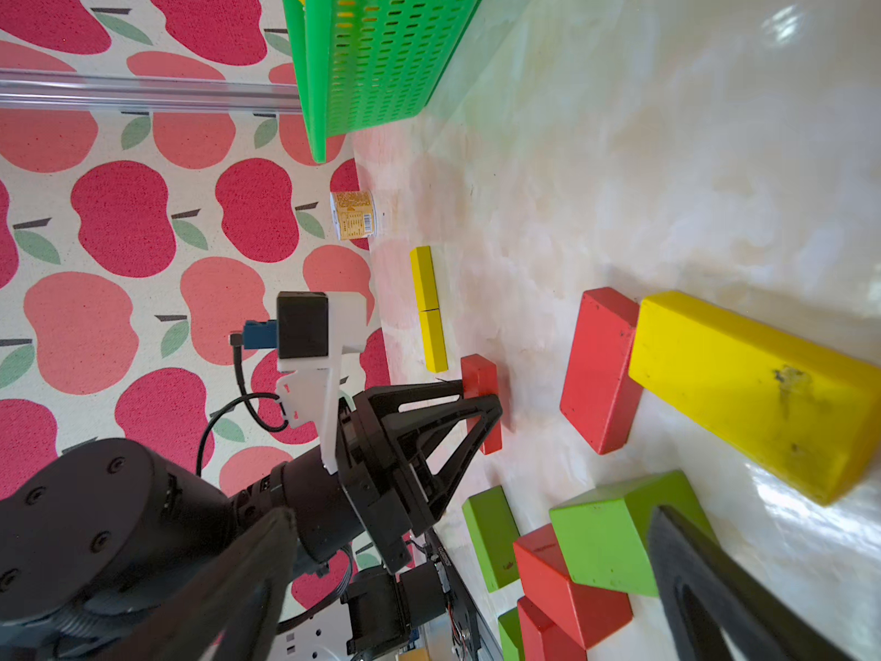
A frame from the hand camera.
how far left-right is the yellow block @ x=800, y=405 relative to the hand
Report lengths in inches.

Estimate: 3.1 in to the right.

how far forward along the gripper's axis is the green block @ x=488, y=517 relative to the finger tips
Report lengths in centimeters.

13.0 cm along the approach axis.

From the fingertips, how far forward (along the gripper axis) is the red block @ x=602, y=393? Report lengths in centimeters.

Close to 6.1 cm.

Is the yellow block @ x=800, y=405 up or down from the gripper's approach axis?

It's up in the gripper's frame.

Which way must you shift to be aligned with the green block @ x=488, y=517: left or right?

That's right.

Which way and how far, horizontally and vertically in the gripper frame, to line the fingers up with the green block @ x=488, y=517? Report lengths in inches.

It's 0.6 in to the right and 6.6 in down in the gripper's frame.

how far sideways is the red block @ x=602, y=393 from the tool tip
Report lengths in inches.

2.1 in to the right, approximately.

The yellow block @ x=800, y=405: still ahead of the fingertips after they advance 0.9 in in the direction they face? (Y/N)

N.

